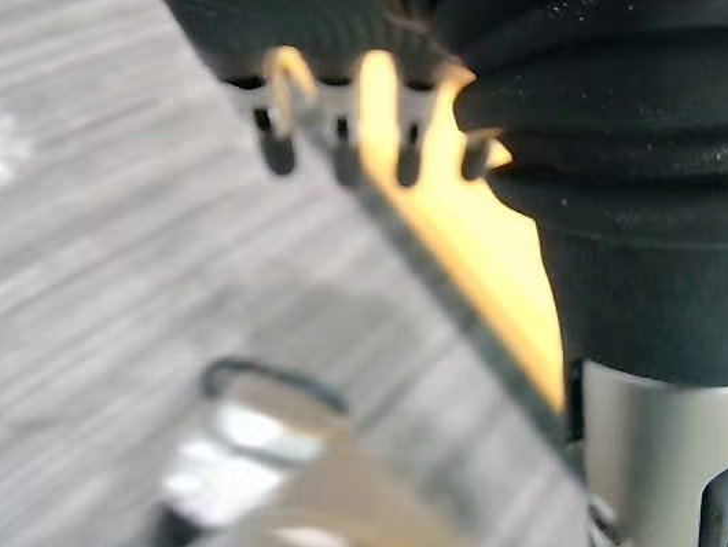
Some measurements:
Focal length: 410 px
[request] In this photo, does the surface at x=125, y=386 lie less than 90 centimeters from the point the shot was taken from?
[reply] Yes.
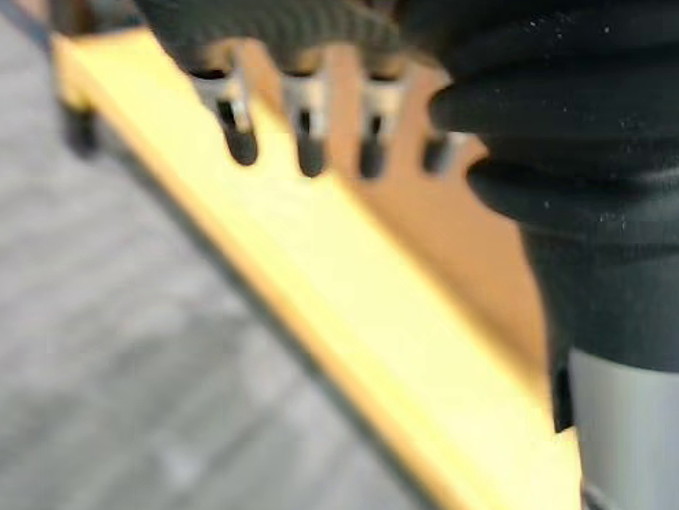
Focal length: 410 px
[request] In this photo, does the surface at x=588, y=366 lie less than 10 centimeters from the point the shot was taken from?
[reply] Yes.
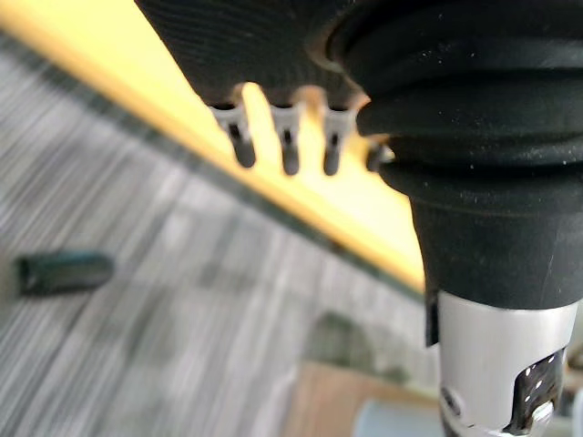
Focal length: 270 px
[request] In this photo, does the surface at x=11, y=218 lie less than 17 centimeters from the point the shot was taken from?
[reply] No.
